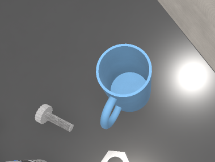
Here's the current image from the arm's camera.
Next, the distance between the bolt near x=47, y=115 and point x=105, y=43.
148 mm
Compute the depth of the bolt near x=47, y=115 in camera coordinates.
356 mm
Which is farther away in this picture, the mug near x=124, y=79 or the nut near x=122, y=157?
The mug
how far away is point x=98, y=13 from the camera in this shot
416 mm
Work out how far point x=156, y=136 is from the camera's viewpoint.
340 mm
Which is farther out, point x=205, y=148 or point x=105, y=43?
Point x=105, y=43
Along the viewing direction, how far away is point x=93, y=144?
352 mm
